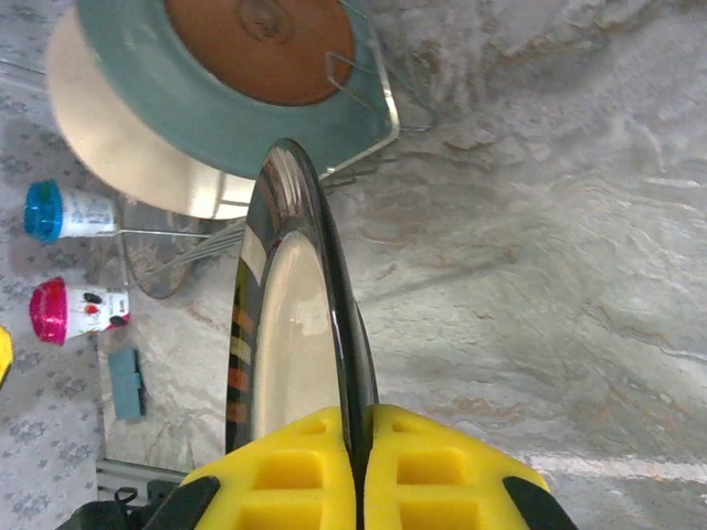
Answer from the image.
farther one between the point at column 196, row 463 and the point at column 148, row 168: the point at column 196, row 463
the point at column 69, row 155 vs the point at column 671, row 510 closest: the point at column 671, row 510
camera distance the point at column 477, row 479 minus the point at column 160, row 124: -7.2 inches
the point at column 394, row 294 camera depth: 14.2 inches
